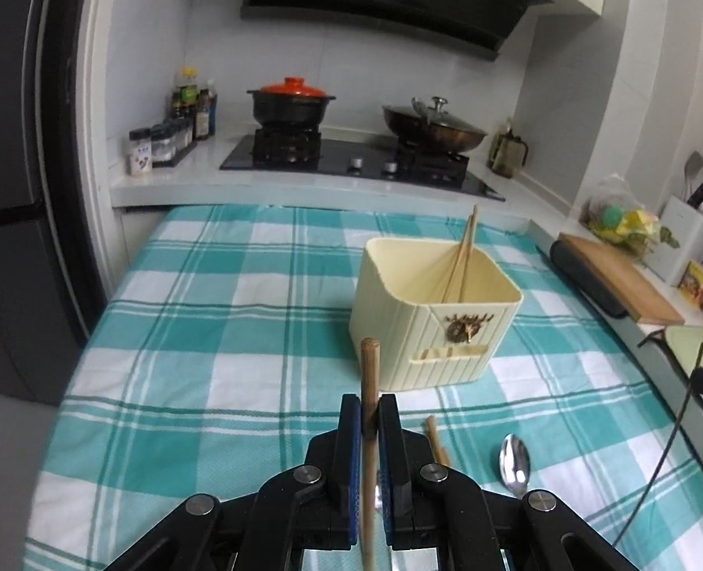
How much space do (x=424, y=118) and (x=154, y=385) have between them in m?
0.807

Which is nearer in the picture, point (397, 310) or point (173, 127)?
point (397, 310)

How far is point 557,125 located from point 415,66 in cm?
53.4

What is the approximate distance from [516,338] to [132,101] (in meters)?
0.968

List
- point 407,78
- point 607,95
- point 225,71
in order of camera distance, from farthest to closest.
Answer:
point 407,78 > point 225,71 > point 607,95

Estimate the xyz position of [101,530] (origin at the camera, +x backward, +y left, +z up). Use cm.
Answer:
(-18.1, 21.7, -19.9)

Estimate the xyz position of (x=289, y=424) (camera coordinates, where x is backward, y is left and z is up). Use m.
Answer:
(-0.318, 0.061, -0.135)

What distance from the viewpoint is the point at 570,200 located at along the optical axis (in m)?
0.918

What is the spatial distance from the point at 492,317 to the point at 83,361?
1.541 feet

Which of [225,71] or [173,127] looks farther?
[225,71]

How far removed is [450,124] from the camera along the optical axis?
844 millimetres

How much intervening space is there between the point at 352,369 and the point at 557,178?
3.306ft

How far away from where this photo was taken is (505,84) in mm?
1115

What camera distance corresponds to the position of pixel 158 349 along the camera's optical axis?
363 millimetres

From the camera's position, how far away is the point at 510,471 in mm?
283

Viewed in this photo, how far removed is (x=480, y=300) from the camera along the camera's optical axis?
0.411m

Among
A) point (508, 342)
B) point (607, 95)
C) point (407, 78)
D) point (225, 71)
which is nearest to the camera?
point (508, 342)

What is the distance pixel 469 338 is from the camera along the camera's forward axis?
0.336 m

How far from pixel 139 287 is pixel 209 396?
0.779 ft

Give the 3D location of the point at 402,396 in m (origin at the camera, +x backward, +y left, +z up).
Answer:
(-0.369, -0.056, -0.122)

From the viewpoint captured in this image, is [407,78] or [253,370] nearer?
[253,370]

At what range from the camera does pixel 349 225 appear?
69.8cm

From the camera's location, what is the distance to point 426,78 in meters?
1.098
